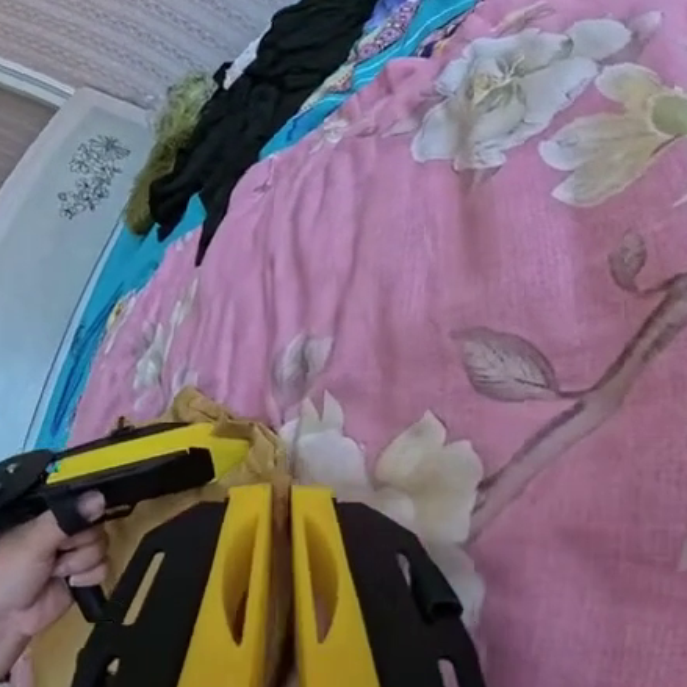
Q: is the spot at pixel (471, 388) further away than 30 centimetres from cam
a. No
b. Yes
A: a
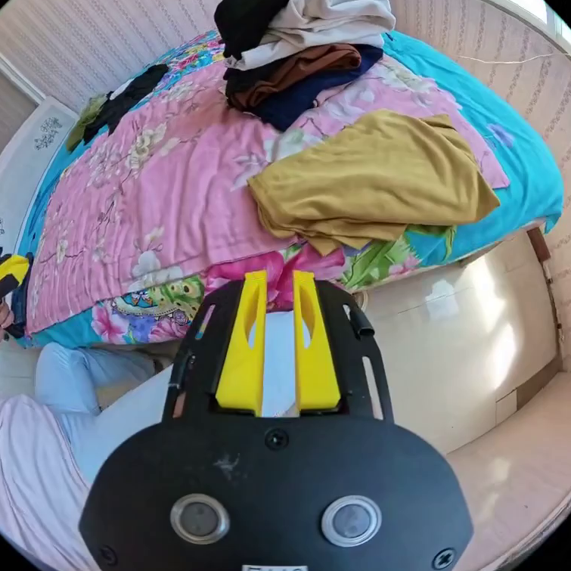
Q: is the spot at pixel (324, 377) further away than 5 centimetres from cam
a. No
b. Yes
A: b
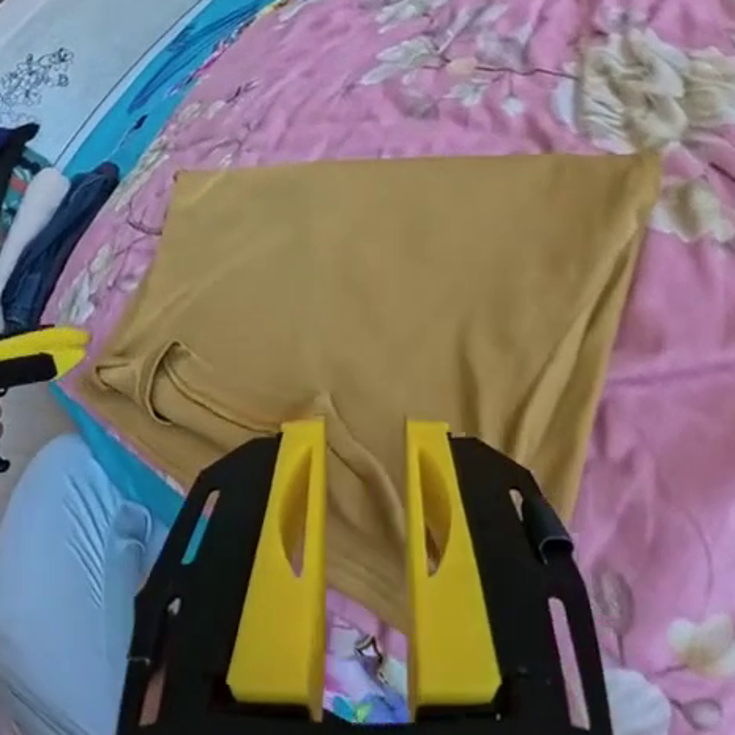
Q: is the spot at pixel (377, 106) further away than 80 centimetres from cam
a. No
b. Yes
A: a
